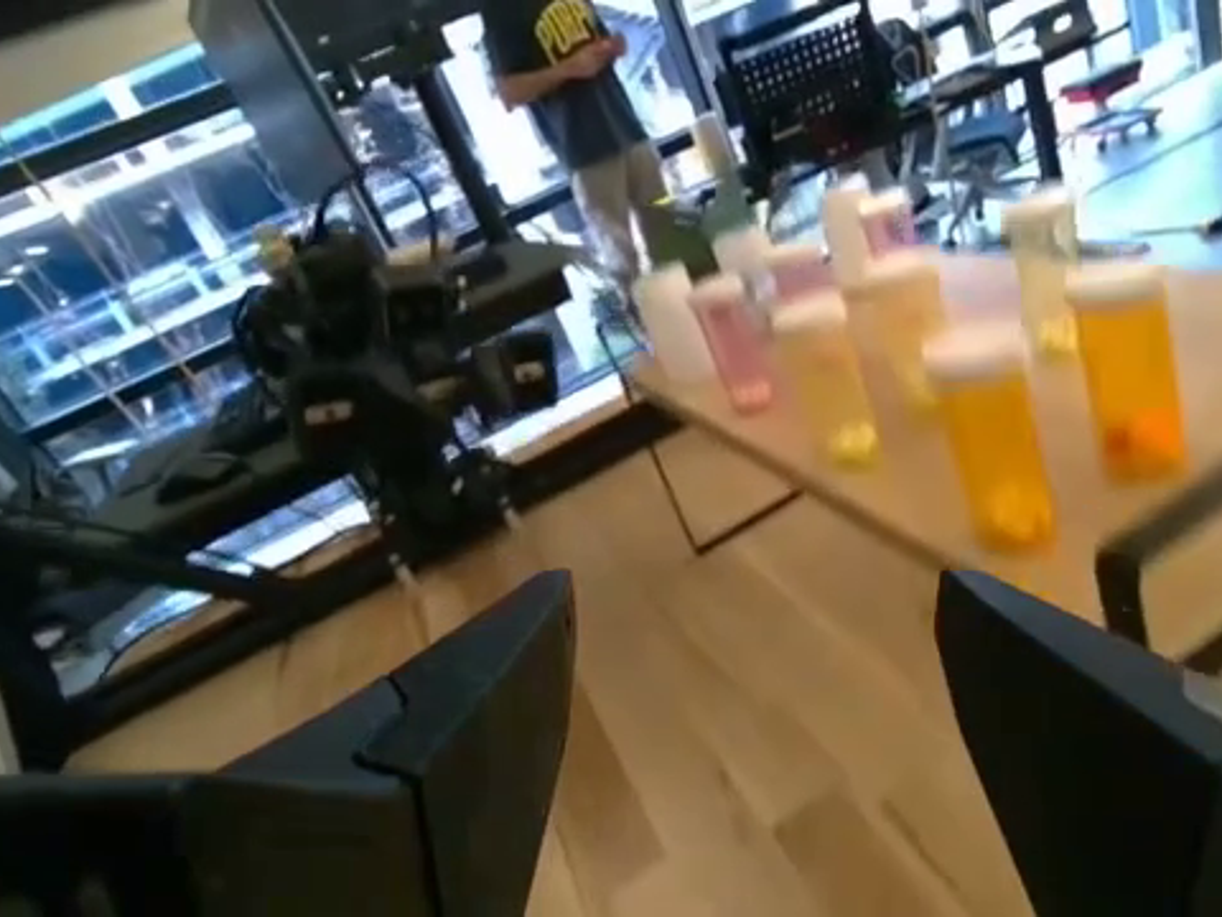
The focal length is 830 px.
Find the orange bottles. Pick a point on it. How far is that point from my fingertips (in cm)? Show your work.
Where the fingertips would meet: pixel (770, 601), depth ≈ 10.9 cm
Orange bottles: pixel (996, 436), depth ≈ 21.8 cm
Forward = object depth − fingertip depth = 21.8 − 10.9 = 10.9 cm
Right of the fingertips ≈ 7.0 cm
Down from the fingertips ≈ -2.5 cm
Total distance = √(forward² + right² + down²) = √(10.9² + 7.0² + (-2.5)²) = 13.2 cm
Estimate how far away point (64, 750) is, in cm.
68.3
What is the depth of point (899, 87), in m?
2.57
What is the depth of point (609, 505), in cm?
72.5
